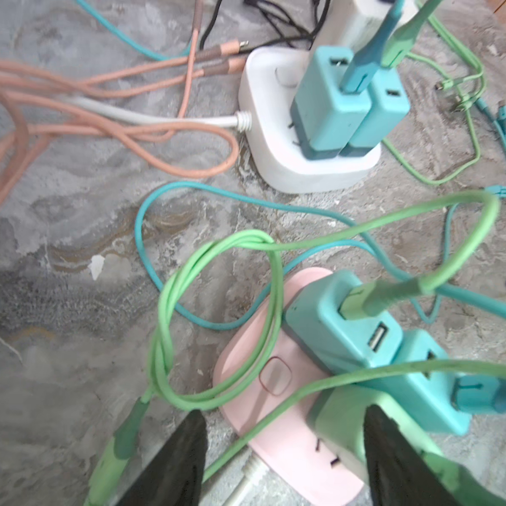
> Scanning this image right to left, as in Arabic, would you reach the teal plug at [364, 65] before or after the centre?
before
> Suppose the teal plug moved straight down the image without any sideways drift. Would it end up in the right half of the frame?
yes
